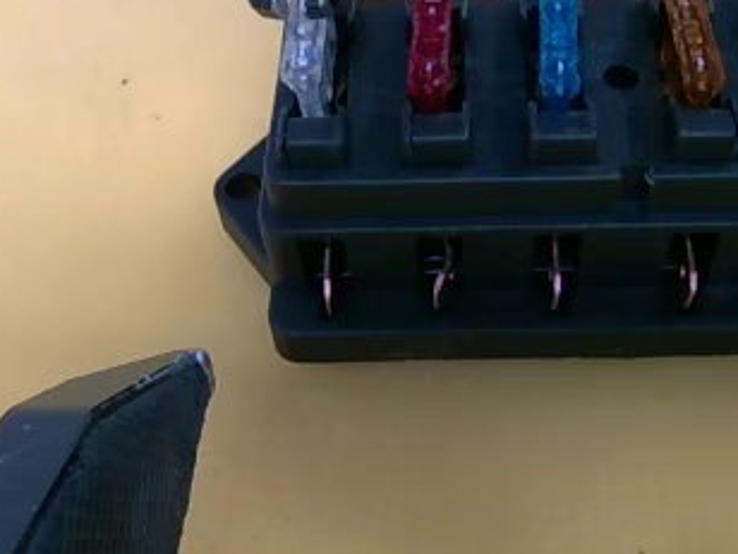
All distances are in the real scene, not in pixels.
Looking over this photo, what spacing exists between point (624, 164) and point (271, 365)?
0.056m

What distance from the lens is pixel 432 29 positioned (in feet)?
0.396

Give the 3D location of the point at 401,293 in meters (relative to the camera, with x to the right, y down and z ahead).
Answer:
(0.004, 0.002, 0.128)

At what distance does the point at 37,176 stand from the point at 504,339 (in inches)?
3.37

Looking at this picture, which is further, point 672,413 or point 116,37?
point 116,37

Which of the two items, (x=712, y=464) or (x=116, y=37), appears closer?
(x=712, y=464)

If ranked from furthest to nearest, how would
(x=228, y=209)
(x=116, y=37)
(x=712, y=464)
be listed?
(x=116, y=37) > (x=228, y=209) > (x=712, y=464)

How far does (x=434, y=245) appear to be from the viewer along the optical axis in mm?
123

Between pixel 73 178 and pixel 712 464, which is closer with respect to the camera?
pixel 712 464

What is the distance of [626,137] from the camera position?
4.56 inches

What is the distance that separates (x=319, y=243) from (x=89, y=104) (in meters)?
0.070

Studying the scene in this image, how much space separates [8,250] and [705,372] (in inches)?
4.24

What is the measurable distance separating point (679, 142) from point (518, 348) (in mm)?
35

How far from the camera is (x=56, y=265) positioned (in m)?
0.150

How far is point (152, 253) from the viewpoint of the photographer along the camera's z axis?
149 mm

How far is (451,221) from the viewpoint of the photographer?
0.118 meters

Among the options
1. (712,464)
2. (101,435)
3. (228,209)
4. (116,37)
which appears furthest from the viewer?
(116,37)

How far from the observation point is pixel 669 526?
0.113 metres

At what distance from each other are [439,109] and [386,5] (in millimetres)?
24

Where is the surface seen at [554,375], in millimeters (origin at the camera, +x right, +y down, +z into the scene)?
(26, 13, 129)

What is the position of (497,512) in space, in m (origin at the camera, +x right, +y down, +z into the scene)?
(0.016, 0.029, 0.117)

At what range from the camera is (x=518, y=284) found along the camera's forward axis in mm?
126

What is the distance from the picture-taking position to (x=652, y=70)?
0.122m
